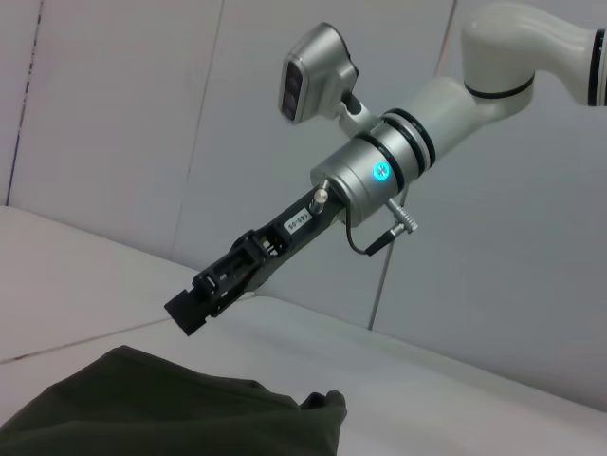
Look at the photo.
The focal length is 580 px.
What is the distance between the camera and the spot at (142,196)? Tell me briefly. Looks like 0.968 m.
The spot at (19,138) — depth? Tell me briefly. Roughly 1.056 m from the viewpoint.
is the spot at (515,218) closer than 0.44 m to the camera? no
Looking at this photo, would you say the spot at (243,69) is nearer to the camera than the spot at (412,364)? no
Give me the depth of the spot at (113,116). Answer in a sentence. Its depth is about 0.979 m.
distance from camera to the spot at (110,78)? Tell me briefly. Somewhere near 0.977 m.
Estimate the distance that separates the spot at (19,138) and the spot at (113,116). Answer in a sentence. I get 0.210 m.
